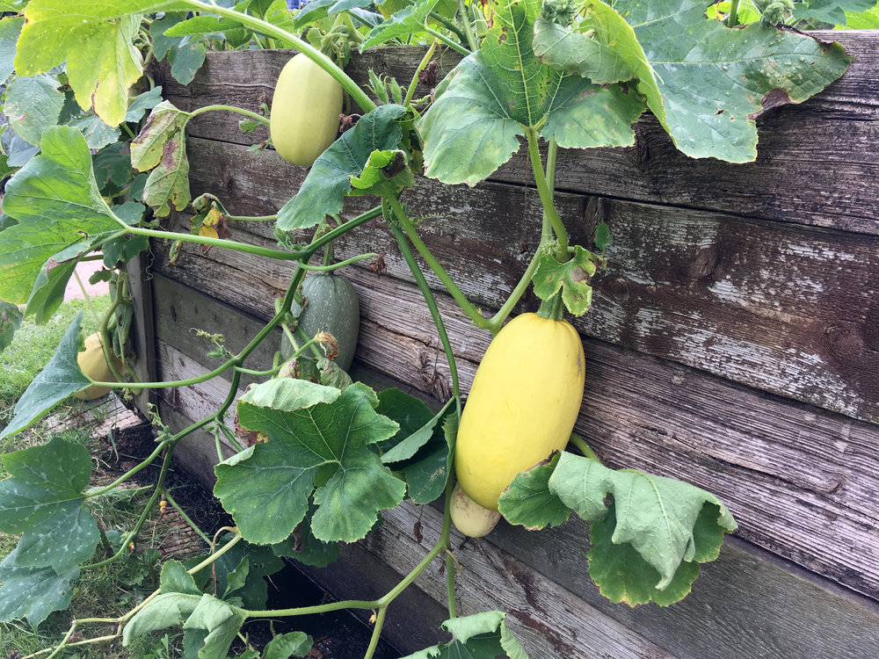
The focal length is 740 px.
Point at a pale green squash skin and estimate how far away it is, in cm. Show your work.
Pixel: (304, 112)
Endpoints: (300, 165), (308, 59)
Apparent size = √((308 - 300)² + (165 - 59)²) = 106 px
Actual size ≈ 16.9 cm
Depth = focal length · actual size / apparent size = 740 · 16.9 / 106 = 118.0 cm
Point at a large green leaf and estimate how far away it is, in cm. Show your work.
Pixel: (641, 510)
Endpoints: (555, 472), (718, 546)
Apparent size = √((718 - 555)² + (546 - 472)²) = 179 px
Actual size ≈ 18.5 cm
Depth = focal length · actual size / apparent size = 740 · 18.5 / 179 = 76.5 cm
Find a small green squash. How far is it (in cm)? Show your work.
Pixel: (330, 314)
Endpoints: (322, 273), (343, 370)
Apparent size = √((343 - 322)² + (370 - 273)²) = 99 px
Actual size ≈ 16.8 cm
Depth = focal length · actual size / apparent size = 740 · 16.8 / 99 = 125.6 cm
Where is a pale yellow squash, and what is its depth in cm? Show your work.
Pixel: (519, 405)
Endpoints: (474, 500), (558, 321)
Apparent size = √((558 - 474)² + (500 - 321)²) = 198 px
Actual size ≈ 23.8 cm
Depth = focal length · actual size / apparent size = 740 · 23.8 / 198 = 88.9 cm
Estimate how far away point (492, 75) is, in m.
0.775
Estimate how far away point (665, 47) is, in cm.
78.3
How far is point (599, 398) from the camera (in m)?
0.985
